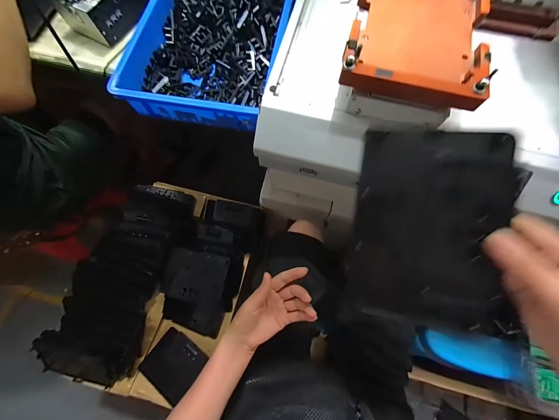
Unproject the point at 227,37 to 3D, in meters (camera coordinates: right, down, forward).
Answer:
(-0.112, -0.371, 0.520)

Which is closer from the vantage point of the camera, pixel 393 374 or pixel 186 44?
pixel 393 374

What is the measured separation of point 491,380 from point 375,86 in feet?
2.63

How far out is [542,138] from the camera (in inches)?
12.47

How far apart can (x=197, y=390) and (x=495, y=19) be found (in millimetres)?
713

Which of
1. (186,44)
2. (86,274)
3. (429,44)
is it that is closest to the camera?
(429,44)

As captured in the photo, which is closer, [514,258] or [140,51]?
[514,258]

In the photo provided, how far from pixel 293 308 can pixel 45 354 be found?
66.6 cm

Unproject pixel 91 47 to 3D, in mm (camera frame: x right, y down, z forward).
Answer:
(-476, -411, 610)

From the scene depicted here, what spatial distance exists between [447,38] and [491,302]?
30.4 centimetres

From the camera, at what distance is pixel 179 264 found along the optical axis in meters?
0.69

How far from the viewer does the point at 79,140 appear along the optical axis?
74.8 centimetres

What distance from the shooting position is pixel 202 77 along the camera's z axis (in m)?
0.52

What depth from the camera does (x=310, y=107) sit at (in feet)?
1.07

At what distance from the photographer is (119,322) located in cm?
55.7

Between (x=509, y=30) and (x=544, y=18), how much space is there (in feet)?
0.13

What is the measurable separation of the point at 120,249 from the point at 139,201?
0.529 feet

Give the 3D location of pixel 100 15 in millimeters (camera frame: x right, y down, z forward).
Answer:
(-382, -415, 515)

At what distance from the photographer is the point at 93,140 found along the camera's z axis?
81.6cm

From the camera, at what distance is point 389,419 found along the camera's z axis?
440 mm

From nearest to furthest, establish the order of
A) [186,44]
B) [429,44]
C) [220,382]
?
[429,44] → [220,382] → [186,44]

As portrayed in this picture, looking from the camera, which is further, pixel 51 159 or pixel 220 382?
pixel 51 159

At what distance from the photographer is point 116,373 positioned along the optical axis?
0.62m
